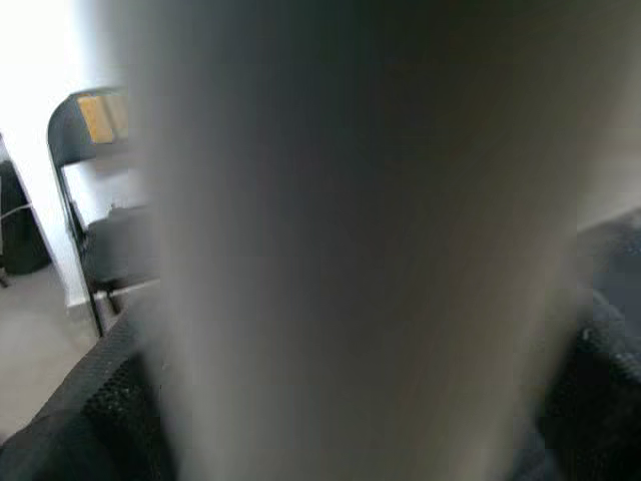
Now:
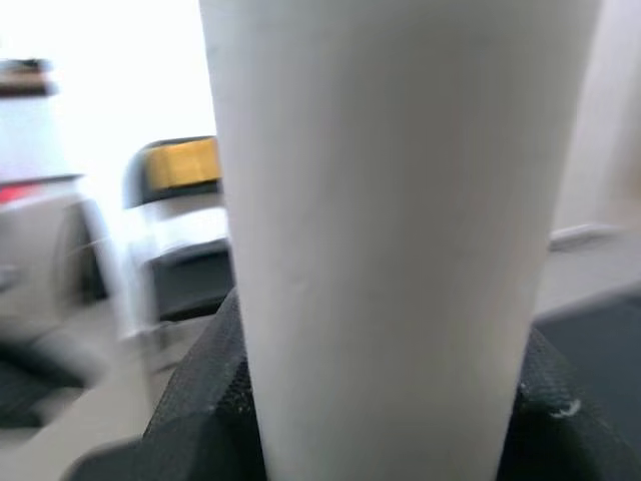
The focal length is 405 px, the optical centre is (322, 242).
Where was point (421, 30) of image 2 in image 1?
out of view
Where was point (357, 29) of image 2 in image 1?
out of view
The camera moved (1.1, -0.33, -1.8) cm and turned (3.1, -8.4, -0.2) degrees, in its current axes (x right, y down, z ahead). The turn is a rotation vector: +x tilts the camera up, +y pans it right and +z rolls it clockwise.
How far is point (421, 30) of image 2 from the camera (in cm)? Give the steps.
Same point in image 1: out of view, so can't triangulate
Estimated depth ≈ 3.9 cm
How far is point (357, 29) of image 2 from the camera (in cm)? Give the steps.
Same point in image 1: out of view, so can't triangulate
Estimated depth ≈ 4.0 cm
